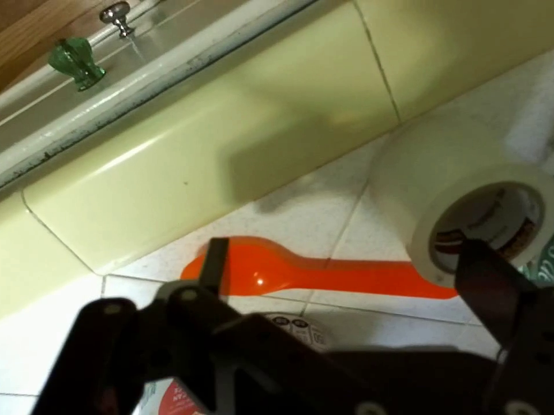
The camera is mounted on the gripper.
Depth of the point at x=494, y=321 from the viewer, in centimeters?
It's roughly 13.7 cm from the lens.
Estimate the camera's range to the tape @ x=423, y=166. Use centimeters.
It's 16.1 cm away.
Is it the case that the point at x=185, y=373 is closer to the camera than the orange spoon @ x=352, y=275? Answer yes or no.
Yes
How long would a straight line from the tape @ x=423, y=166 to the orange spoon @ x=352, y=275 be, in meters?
It comes to 0.085 m.
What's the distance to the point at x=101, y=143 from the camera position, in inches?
Roughly 6.8 in.
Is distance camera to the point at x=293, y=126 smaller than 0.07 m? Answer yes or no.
No
